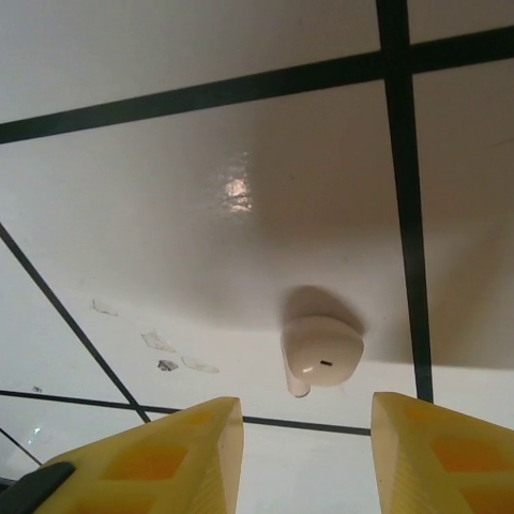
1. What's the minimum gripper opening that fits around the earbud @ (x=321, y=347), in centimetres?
1.8 centimetres.
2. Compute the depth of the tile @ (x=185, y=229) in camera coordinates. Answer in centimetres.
9.0 centimetres.
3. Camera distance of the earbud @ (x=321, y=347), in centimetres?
9.2 centimetres.
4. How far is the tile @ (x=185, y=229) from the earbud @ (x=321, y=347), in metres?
0.039 metres.
